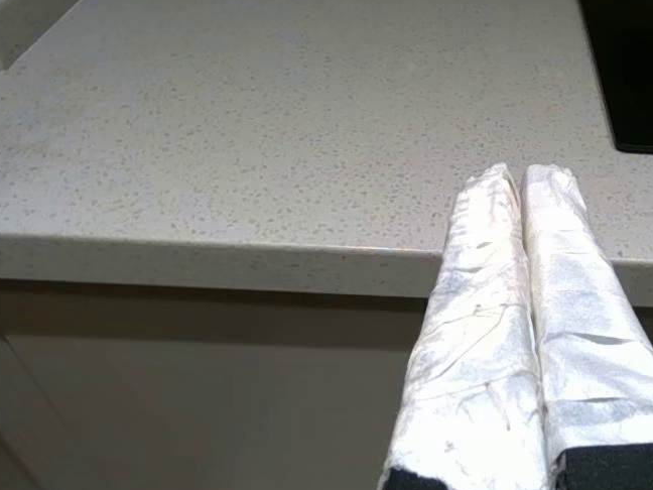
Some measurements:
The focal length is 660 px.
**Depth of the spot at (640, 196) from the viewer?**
~38.8 centimetres

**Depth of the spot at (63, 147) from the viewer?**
~47.9 centimetres

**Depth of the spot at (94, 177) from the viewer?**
~45.3 centimetres

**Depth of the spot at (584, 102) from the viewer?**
~46.7 centimetres

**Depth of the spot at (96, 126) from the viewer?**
~49.4 centimetres

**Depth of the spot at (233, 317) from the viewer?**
~47.6 centimetres

